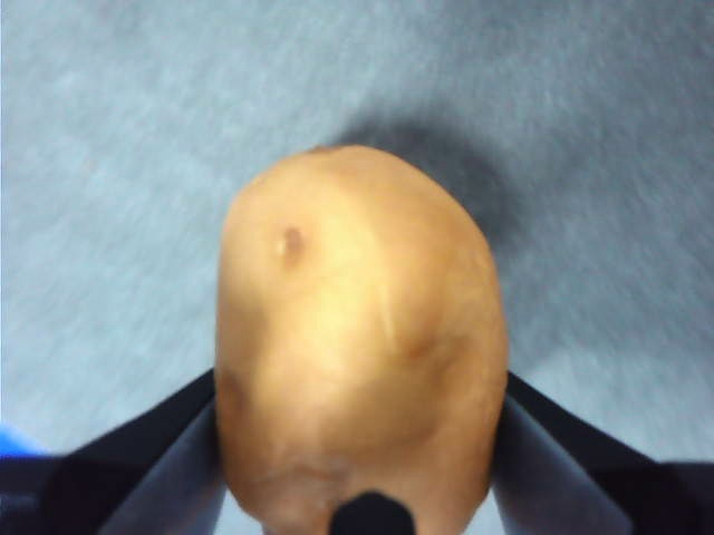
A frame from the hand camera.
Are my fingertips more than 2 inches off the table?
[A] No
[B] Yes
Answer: A
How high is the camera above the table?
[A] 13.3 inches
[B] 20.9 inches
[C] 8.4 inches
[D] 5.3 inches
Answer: D
